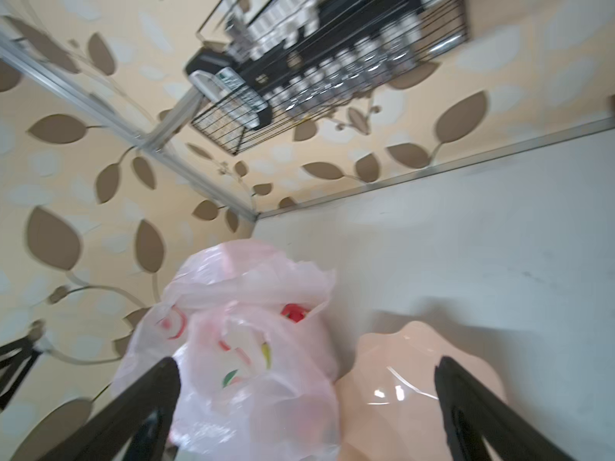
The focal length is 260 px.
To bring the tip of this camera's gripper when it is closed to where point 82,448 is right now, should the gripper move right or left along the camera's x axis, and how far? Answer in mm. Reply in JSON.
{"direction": "left", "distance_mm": 49}

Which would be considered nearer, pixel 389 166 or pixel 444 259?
pixel 444 259

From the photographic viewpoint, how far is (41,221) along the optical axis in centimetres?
61.5

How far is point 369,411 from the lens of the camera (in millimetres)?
420

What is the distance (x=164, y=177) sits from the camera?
2.687 ft

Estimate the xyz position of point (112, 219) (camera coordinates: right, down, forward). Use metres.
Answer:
(-0.547, -0.031, 0.716)

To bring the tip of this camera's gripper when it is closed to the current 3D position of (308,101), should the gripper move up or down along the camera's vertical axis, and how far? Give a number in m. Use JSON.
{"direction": "up", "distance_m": 0.205}

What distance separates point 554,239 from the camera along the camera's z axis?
1.225 feet

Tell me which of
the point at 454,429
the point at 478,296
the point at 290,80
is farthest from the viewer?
the point at 478,296

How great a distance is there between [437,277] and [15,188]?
929 mm

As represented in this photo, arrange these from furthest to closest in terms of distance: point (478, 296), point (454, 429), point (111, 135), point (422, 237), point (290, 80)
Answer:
point (111, 135) → point (422, 237) → point (478, 296) → point (290, 80) → point (454, 429)

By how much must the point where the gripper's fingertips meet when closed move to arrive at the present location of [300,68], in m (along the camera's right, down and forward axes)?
(-0.006, -0.226, 0.202)

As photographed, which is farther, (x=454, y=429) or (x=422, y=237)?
(x=422, y=237)

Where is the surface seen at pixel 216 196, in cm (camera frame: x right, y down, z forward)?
(-32.3, -11.3, 91.4)

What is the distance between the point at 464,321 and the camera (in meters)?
0.403

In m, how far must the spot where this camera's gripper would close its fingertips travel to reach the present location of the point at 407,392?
0.395

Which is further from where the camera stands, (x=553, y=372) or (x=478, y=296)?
(x=478, y=296)

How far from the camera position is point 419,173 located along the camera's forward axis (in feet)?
1.920

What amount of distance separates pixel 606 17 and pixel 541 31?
60 millimetres

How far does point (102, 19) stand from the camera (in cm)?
48.1

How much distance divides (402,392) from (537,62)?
1.622ft

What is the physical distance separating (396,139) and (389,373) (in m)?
0.413

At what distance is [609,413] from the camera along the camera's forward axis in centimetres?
28.1

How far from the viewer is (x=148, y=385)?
0.262ft

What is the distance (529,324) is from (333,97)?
382 millimetres

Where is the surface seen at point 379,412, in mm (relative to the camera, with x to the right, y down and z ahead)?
(115, 270, 417)

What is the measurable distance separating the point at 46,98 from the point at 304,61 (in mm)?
755
